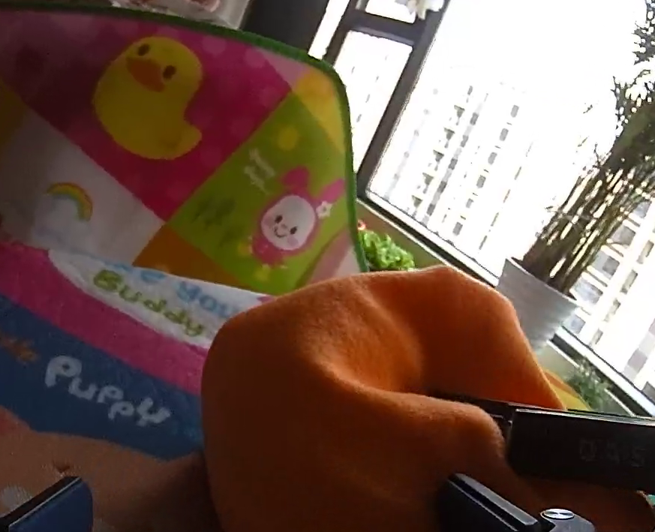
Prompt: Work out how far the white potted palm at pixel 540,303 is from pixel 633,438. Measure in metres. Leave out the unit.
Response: 1.727

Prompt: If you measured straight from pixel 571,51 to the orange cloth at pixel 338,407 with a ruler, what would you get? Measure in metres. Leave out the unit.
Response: 2.536

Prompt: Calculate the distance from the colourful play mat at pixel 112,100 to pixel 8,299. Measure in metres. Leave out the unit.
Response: 0.302

